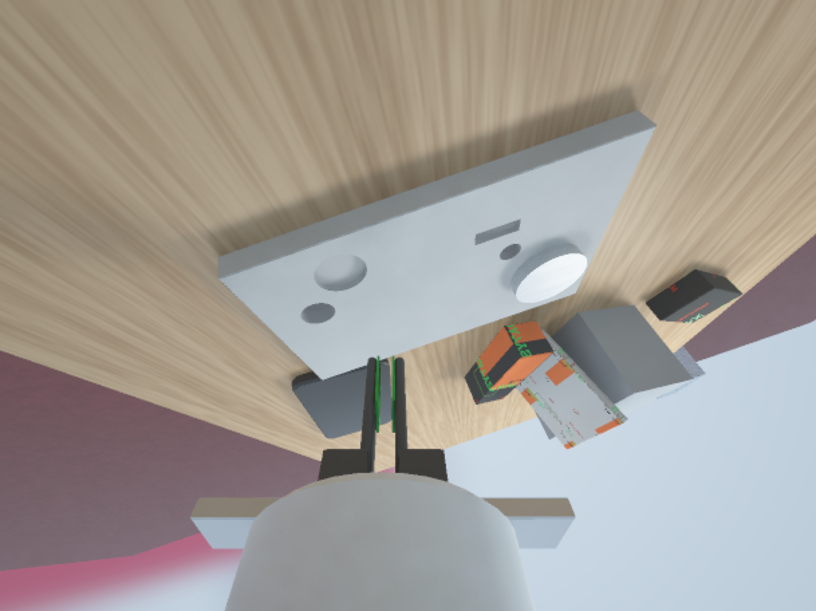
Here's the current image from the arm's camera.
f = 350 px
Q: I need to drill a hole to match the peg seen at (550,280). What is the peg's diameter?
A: 4.0 cm
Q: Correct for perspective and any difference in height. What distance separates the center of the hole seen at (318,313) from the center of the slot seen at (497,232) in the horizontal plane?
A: 9.2 cm
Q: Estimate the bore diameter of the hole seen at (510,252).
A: 1.1 cm
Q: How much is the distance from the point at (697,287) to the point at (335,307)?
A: 29.0 cm
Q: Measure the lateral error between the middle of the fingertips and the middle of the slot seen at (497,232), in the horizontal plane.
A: 7.0 cm
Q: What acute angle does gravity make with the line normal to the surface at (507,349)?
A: 89 degrees
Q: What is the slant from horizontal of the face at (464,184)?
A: 89 degrees
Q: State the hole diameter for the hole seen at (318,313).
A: 1.7 cm
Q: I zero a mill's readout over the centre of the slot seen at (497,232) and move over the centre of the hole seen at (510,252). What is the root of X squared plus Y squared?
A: 1.9 cm
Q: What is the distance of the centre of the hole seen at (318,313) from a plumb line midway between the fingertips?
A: 2.4 cm
